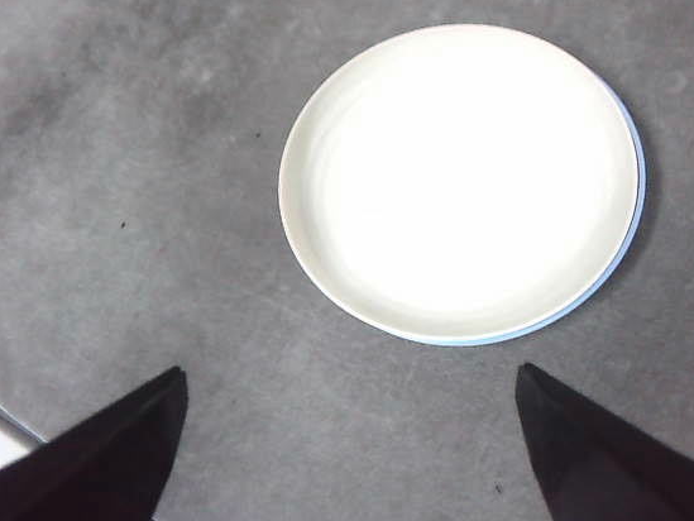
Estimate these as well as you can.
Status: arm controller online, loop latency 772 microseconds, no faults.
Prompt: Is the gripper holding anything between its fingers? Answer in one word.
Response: No

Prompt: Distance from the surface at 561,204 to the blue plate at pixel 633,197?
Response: 3.9 cm

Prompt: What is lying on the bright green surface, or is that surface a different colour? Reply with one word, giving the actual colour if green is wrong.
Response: Gray

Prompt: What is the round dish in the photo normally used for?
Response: It is normally used for serving or holding food.

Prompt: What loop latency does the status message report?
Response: The status message reports a loop latency of 772 microseconds.

